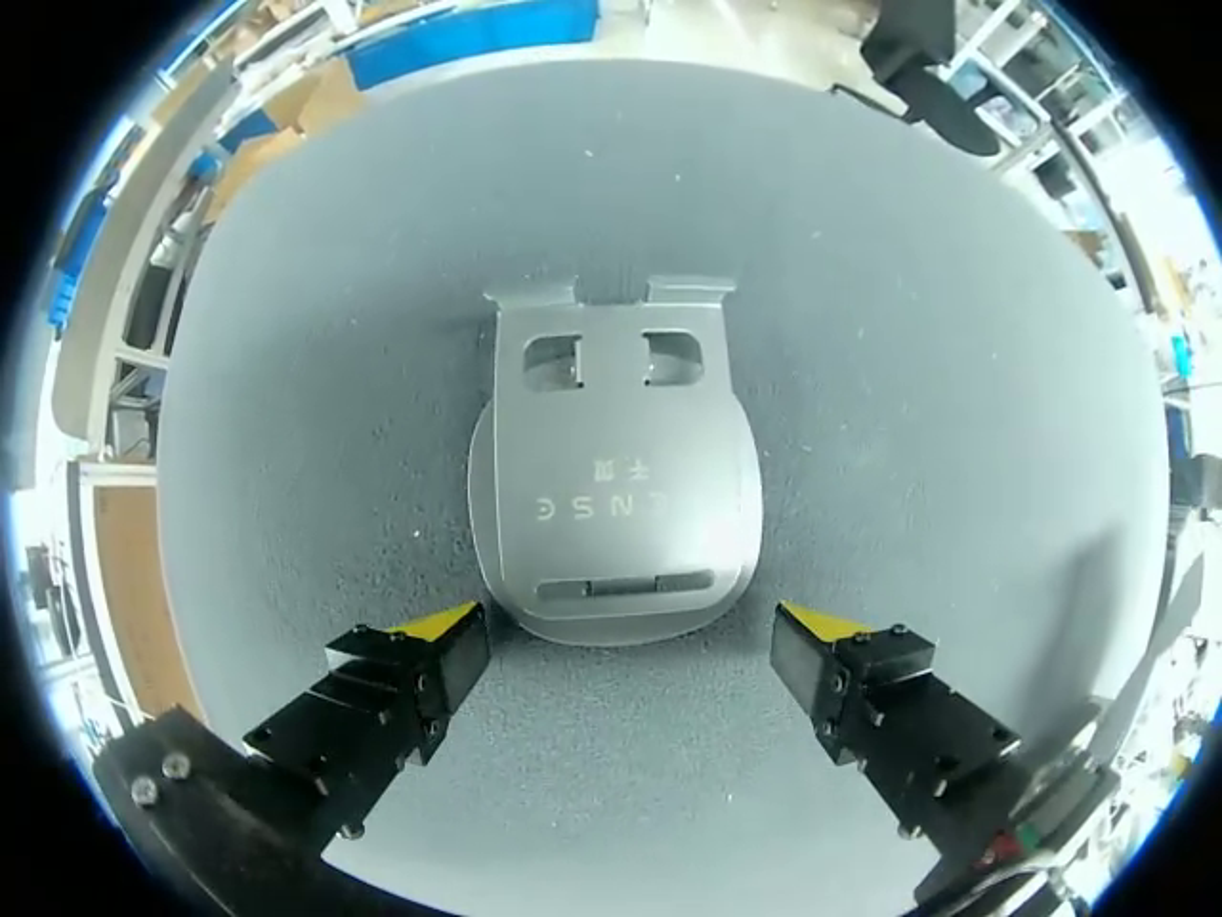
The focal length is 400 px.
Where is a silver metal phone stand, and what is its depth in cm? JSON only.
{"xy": [617, 488], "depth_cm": 9.5}
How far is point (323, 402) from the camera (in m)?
0.110
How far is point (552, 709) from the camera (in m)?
0.112
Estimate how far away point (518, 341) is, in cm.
9.5
